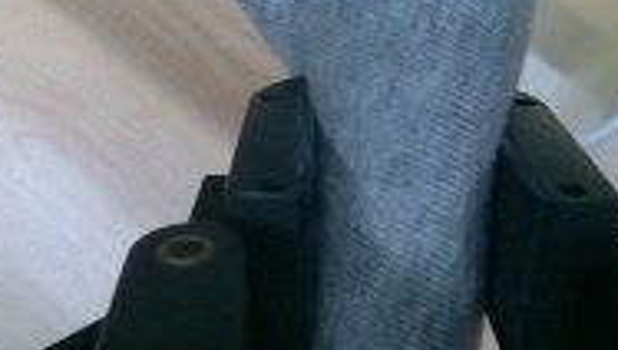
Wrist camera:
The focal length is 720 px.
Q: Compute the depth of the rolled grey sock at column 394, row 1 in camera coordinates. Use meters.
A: 0.080 meters
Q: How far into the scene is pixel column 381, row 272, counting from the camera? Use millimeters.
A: 87 millimeters
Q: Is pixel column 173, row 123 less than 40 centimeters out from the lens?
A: Yes
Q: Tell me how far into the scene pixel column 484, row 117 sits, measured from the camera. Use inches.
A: 3.3 inches
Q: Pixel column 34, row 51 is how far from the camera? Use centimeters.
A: 24.3 centimeters
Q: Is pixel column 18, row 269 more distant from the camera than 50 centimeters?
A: No
